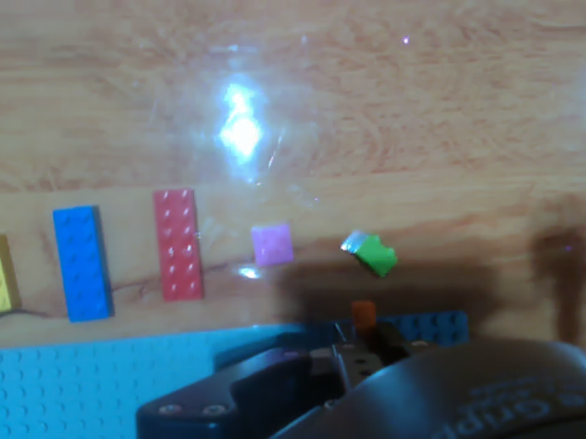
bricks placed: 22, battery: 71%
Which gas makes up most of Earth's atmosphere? Nitrogen makes up most of it, at about 78%.
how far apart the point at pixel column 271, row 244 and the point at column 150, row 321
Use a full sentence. The point at pixel column 271, row 244 and the point at column 150, row 321 sit about 0.06 m from each other.
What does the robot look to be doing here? It seems to be handling a small orange piece near the blue baseplate, probably for a brick-building task.
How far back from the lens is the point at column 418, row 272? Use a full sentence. The point at column 418, row 272 is at a depth of 0.25 m.
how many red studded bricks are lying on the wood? Just one.
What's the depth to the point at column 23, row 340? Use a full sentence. The distance between the lens and the point at column 23, row 340 is 0.24 m.
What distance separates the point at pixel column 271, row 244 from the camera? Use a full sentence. Along the camera's viewing axis, the point at pixel column 271, row 244 is 0.23 m out.
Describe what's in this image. A wrist-style view of a dark gripper over a wooden surface, with a blue studded baseplate and several colored toy bricks laid out beyond it.
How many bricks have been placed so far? 22 bricks have been placed so far.
